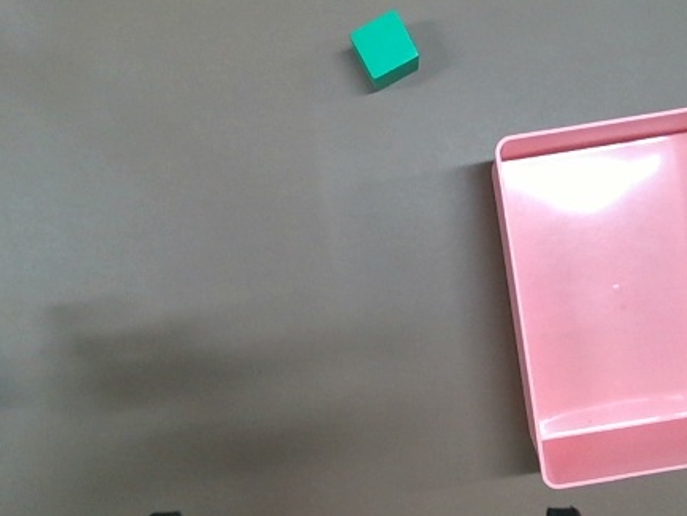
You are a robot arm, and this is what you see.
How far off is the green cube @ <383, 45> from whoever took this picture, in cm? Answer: 57.2 centimeters
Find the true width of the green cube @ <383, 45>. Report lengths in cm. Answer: 4.9 centimeters
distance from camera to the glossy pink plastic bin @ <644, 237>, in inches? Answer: 25.1 inches
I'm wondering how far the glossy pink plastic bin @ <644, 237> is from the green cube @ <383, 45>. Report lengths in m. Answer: 0.327 meters
